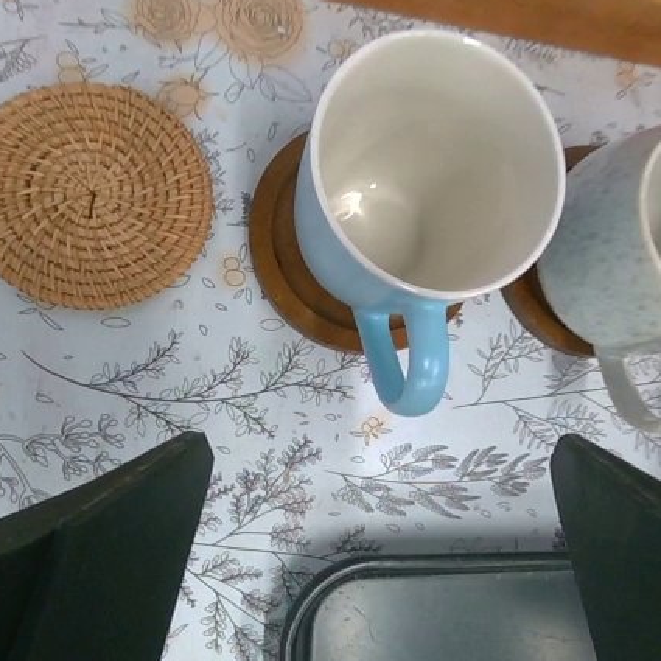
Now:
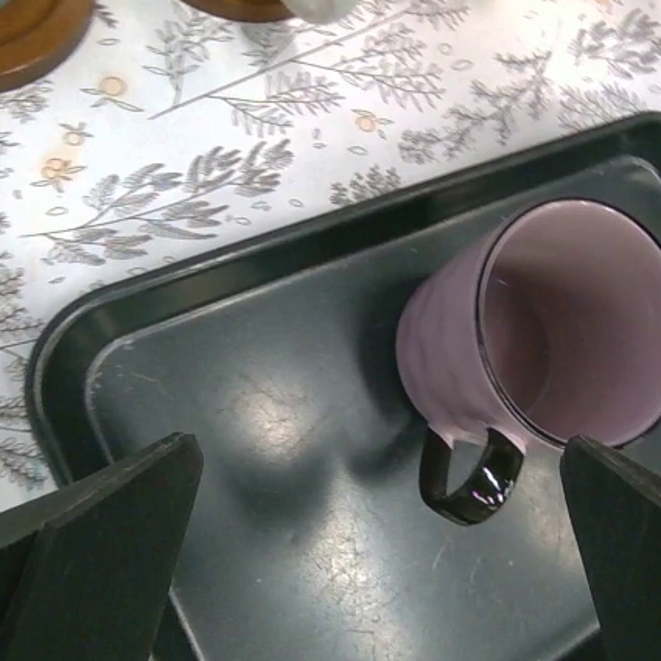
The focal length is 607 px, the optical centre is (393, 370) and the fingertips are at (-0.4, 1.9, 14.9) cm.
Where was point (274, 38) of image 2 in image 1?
[573, 369]
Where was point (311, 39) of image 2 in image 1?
[601, 379]
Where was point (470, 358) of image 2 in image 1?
out of view
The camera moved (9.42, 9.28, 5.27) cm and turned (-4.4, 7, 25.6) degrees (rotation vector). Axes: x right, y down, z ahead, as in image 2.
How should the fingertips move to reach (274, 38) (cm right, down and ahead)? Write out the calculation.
Match in image 1: (573, 369)
Lens distortion: small
Without the rotation = (573, 369) rotated by (4.4, -7, -25.6) degrees = (470, 264)
Parallax in y = 264 − 38 = 226 px
Pixels from centre = 264 − 370 = -106 px
Depth = (focal length × move down − pixels from centre × move ahead) ÷ parallax = (607 × 9.28 − (-106) × 5.27) ÷ 226 = (5632.96 − (-558.62)) ÷ 226 = 6191.58 ÷ 226 = 27.4 cm
Right of the camera ≈ -5.5 cm
Down from the camera ≈ -15.2 cm
From the fingertips = (right, down, depth) − fingertips = (-5.5, -15.2, 27.4) − (-0.4, 1.9, 14.9) = (-5.1, -17.1, 12.5) cm
Between the fingers? no
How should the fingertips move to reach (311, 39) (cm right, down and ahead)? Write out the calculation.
Match in image 1: (601, 379)
Lens distortion: small
Without the rotation = (601, 379) rotated by (4.4, -7, -25.6) degrees = (499, 262)
Parallax in y = 262 − 39 = 223 px
Pixels from centre = 262 − 370 = -108 px
Depth = (focal length × move down − pixels from centre × move ahead) ÷ parallax = (607 × 9.28 − (-108) × 5.27) ÷ 223 = (5632.96 − (-569.16)) ÷ 223 = 6202.12 ÷ 223 = 27.8 cm
Right of the camera = (x − centre x) × depth ÷ focal length = (311 − 393) × 27.8 ÷ 607 = -3.8 cm
Down from the camera = (y − centre y) × depth ÷ focal length = (39 − 370) × 27.8 ÷ 607 = -15.2 cm
From the fingertips = (right, down, depth) − fingertips = (-3.8, -15.2, 27.8) − (-0.4, 1.9, 14.9) = (-3.4, -17.1, 12.9) cm
Between the fingers? no
